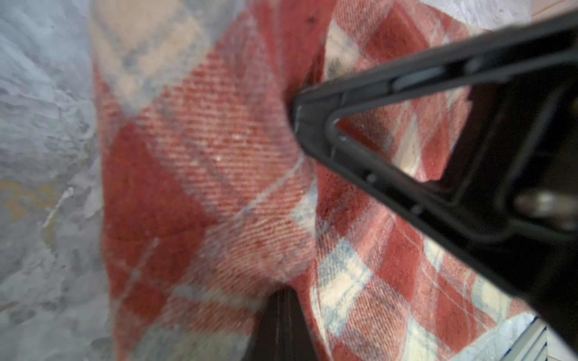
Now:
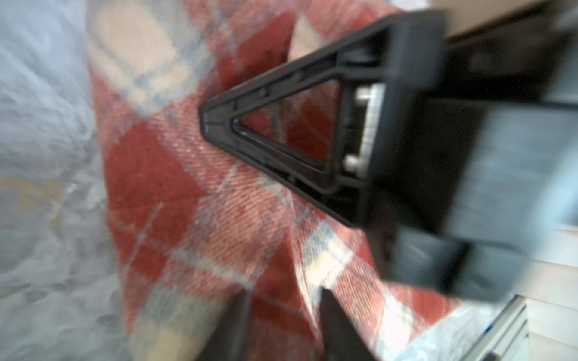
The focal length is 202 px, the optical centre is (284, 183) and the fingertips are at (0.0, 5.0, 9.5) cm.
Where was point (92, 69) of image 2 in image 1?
[93, 55]
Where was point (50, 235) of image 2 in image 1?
[41, 246]
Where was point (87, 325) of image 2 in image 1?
[79, 350]
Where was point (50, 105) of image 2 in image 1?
[47, 97]
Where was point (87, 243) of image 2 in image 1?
[84, 256]
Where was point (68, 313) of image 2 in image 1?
[58, 336]
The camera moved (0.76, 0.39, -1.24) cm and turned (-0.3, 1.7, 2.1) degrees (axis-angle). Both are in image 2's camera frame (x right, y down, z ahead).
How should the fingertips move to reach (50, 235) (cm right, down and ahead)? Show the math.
In image 1: (41, 246)
Lens distortion: small
With the camera's turn undone = (41, 246) rotated by (0.3, -1.7, -2.1) degrees = (29, 256)
Shift in x = 29 - 50 = -21 px
Pixels from centre = 29 - 284 = -255 px
Depth = (focal length × move right - pixels from centre × move ahead) / shift = (202 × 0.76 - (-255) × (-1.24)) / (-21) = (153.52 - 316.2) / (-21) = -162.68 / (-21) = 7.7 cm
Right of the camera = (x - centre x) × depth / focal length = (50 - 284) × 7.7 / 202 = -8.9 cm
Down from the camera = (y - centre y) × depth / focal length = (235 - 183) × 7.7 / 202 = 2.0 cm
From the fingertips = (right, down, depth) - fingertips = (-8.9, 2.0, 7.7) - (0.0, 5.0, 9.5) = (-8.9, -3.0, -1.8) cm
Is that point where the fingertips would close? no
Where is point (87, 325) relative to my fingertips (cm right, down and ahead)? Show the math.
In image 1: (79, 350)
Lens distortion: small
With the camera's turn undone = (79, 350) rotated by (0.3, -1.7, -2.1) degrees = (74, 361)
Shift in y = 361 - 325 = 36 px
Pixels from centre = 361 - 183 = 178 px
Depth = (focal length × move down - pixels from centre × move ahead) / shift = (202 × 0.39 - 178 × (-1.24)) / 36 = (78.78 - (-220.72)) / 36 = 299.5 / 36 = 8.3 cm
Right of the camera ≈ -8.2 cm
Down from the camera ≈ 5.5 cm
From the fingertips = (right, down, depth) - fingertips = (-8.2, 5.5, 8.3) - (0.0, 5.0, 9.5) = (-8.2, 0.5, -1.2) cm
Is that point where the fingertips would close? no
